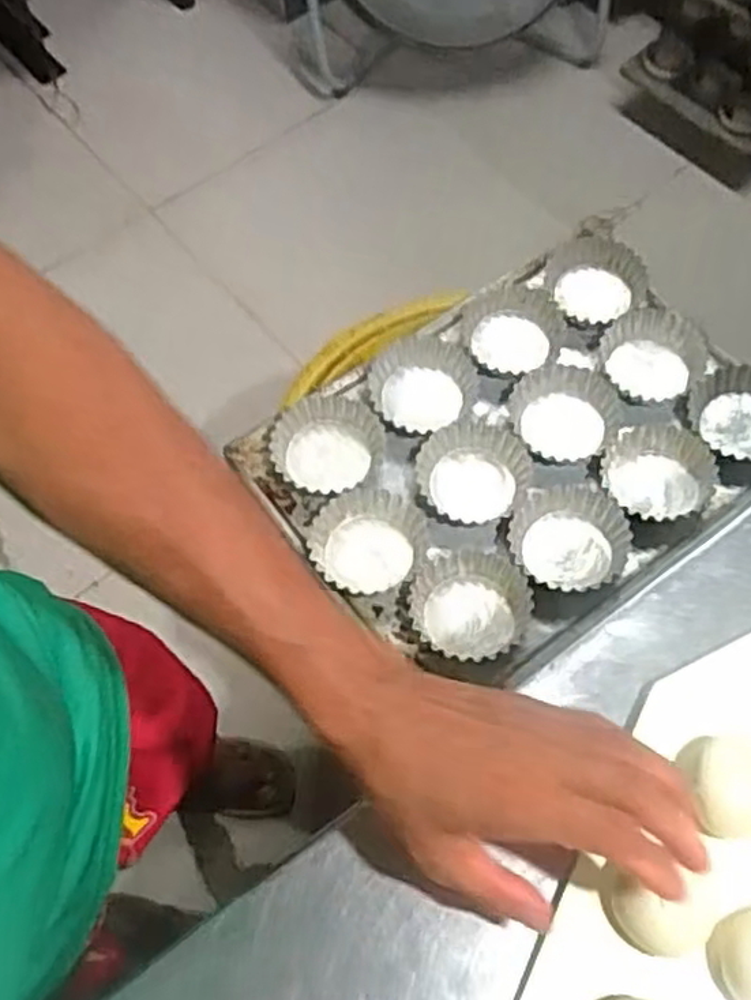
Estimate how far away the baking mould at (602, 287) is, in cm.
88.9
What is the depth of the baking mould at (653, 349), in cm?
85.8
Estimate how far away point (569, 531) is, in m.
0.750
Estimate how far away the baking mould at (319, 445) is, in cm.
81.3
